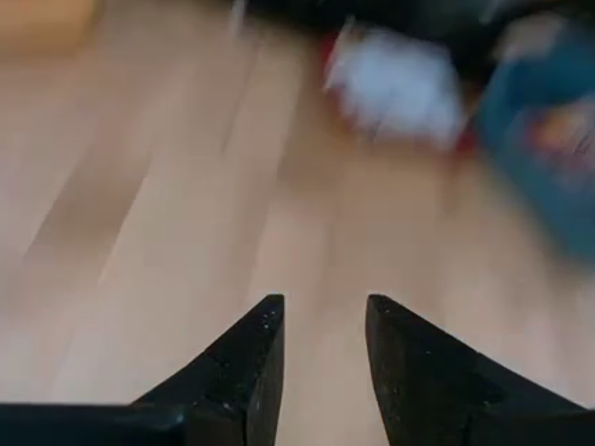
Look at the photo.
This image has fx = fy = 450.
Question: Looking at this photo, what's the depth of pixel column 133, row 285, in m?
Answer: Around 0.28 metres.

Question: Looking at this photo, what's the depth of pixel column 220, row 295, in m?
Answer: Around 0.29 metres.

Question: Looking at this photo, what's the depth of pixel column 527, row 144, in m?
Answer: Around 0.39 metres.

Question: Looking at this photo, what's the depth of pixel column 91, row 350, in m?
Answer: Around 0.25 metres.

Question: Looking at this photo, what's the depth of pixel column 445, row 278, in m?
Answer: Around 0.35 metres.

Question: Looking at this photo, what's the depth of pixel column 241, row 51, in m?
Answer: Around 0.43 metres.

